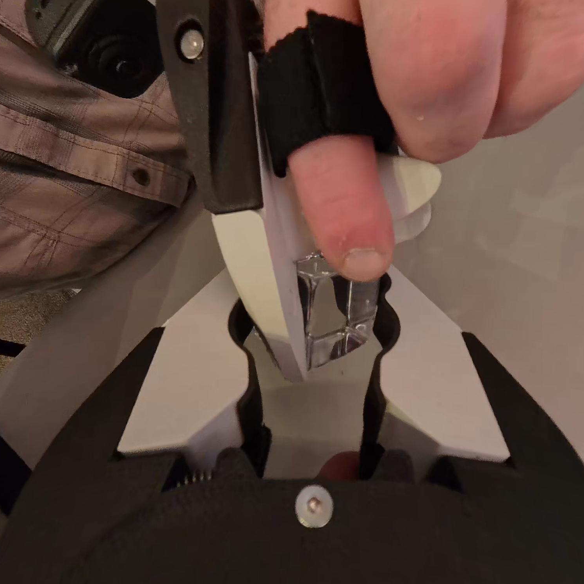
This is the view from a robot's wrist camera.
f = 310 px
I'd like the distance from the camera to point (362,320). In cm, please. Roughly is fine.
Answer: 12 cm
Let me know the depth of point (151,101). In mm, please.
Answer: 258 mm
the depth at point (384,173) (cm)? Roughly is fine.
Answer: 8 cm
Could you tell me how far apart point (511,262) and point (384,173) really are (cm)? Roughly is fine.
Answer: 18 cm
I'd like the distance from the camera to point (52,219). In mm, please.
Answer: 244 mm
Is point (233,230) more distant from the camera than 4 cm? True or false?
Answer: true
